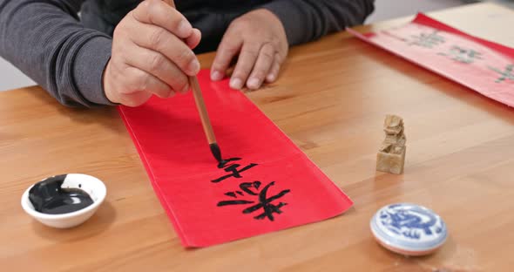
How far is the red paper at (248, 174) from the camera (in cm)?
75.0
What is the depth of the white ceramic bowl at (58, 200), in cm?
64.3
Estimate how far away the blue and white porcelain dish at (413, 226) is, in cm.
58.9
